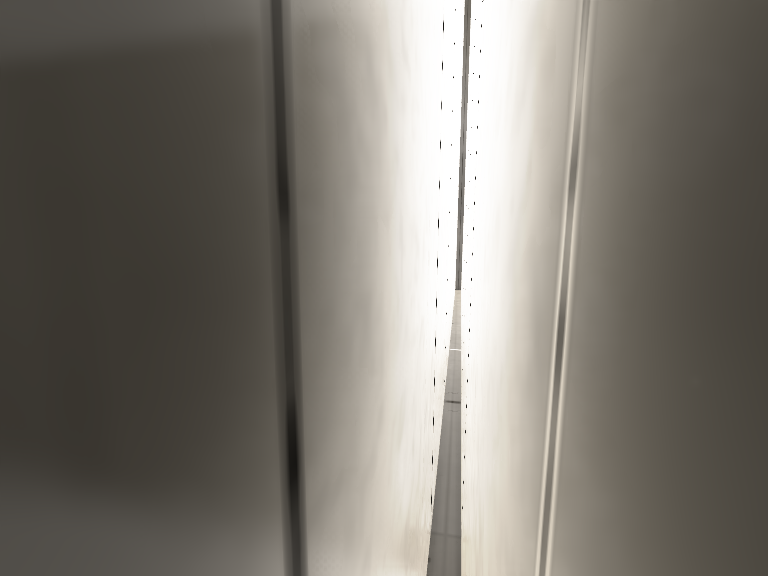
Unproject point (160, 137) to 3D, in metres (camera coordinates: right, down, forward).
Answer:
(-0.025, -0.017, 0.042)

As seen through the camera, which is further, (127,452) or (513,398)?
(513,398)

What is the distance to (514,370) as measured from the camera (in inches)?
4.53

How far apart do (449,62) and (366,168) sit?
723mm

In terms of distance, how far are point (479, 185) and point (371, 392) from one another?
1.010 ft

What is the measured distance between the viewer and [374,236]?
0.147 metres

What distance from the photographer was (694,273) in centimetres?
2.8

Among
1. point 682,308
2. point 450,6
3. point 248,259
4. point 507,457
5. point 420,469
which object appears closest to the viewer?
point 682,308

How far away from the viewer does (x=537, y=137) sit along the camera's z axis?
91 mm

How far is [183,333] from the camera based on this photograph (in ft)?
0.152

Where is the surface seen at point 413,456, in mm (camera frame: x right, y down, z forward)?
(25, 141, 318)

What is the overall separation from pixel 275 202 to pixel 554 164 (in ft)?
0.175

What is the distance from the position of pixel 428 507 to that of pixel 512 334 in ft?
1.719

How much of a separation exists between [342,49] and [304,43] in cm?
2.8

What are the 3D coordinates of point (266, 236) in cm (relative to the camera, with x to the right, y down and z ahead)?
(-2.0, -0.9, 6.5)

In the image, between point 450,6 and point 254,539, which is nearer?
point 254,539

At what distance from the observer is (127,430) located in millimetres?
39

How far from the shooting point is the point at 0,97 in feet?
0.089

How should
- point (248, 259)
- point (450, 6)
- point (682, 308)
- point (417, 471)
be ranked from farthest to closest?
1. point (450, 6)
2. point (417, 471)
3. point (248, 259)
4. point (682, 308)

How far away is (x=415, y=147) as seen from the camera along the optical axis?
26.1 cm

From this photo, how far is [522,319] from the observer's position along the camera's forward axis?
0.104 m

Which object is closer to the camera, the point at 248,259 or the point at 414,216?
the point at 248,259

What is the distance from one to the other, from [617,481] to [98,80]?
0.212ft
